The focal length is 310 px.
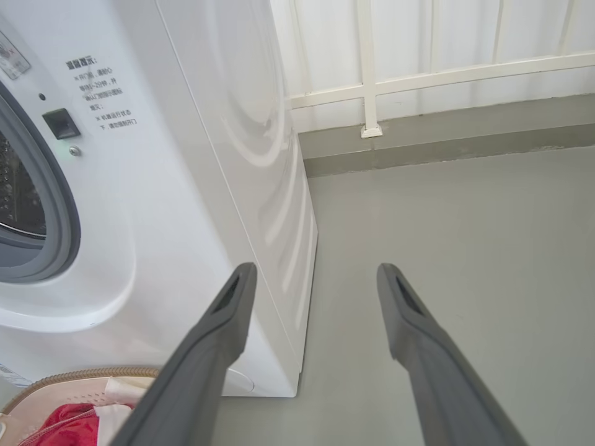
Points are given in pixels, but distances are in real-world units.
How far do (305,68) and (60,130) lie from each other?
98.8cm

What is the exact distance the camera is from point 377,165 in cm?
109.7

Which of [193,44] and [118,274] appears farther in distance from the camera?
[118,274]

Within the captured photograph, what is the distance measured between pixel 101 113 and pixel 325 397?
1.602ft

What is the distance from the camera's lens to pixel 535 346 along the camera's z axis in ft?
1.565

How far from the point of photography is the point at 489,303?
22.22 inches

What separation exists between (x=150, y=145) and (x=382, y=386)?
1.574ft

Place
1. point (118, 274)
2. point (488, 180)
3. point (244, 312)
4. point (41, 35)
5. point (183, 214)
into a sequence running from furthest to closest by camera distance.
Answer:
point (488, 180), point (118, 274), point (183, 214), point (41, 35), point (244, 312)

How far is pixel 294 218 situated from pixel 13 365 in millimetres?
578

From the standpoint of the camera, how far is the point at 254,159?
1.300 feet

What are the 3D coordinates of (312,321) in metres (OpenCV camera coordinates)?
(0.028, 0.204, 0.622)

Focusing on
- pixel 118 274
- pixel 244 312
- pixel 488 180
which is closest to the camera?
pixel 244 312

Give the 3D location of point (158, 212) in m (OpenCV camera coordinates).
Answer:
(-0.122, -0.009, 0.273)

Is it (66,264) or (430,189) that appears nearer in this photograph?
(66,264)

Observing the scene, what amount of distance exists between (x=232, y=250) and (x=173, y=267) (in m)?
0.064

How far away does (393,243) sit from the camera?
2.535 feet

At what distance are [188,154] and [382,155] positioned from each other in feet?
3.043

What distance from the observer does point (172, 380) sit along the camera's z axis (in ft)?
0.210

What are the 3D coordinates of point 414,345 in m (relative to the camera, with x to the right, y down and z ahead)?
(0.029, 0.031, 0.074)

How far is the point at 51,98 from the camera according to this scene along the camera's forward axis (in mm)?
245

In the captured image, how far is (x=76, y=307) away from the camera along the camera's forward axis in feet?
1.354

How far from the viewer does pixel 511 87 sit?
3.645ft

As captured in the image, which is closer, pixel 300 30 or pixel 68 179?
pixel 68 179
